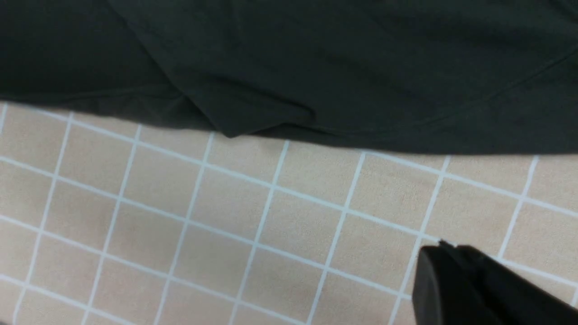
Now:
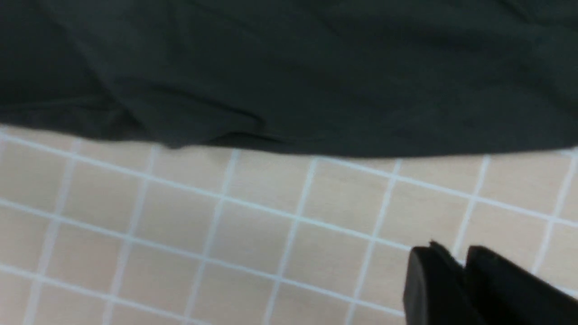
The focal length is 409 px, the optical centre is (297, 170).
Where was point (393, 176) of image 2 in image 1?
[441, 173]
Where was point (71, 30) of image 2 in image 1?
[138, 24]
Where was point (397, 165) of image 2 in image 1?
[446, 162]
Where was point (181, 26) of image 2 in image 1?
[242, 22]
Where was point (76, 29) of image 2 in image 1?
[143, 22]
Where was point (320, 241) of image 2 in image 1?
[366, 233]
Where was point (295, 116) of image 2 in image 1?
[347, 111]
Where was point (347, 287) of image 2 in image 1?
[394, 281]
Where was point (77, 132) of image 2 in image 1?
[141, 119]
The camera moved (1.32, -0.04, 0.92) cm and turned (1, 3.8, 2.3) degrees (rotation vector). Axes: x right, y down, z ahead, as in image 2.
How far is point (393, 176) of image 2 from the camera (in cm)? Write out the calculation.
Same point in image 1: (441, 173)
Lens distortion: small
With the camera's turn undone = (441, 173) rotated by (-1, -3.8, -2.3) degrees = (411, 175)
Shift in x = 411 − 393 = 18 px
Pixels from centre = 411 − 297 = 114 px
Depth = (focal length × move right − pixels from centre × move ahead) ÷ shift = (409 × 1.32 − 114 × 0.92) ÷ 18 = (539.88 − 104.88) ÷ 18 = 435 ÷ 18 = 24.2 cm
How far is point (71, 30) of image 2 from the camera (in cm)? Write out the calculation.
Same point in image 1: (138, 24)
Lens distortion: small
With the camera's turn undone = (138, 24) rotated by (-1, -3.8, -2.3) degrees = (101, 35)
Shift in x = 101 − 71 = 30 px
Pixels from centre = 101 − 297 = -196 px
Depth = (focal length × move right − pixels from centre × move ahead) ÷ shift = (409 × 1.32 − (-196) × 0.92) ÷ 30 = (539.88 − (-180.32)) ÷ 30 = 720.2 ÷ 30 = 24.0 cm
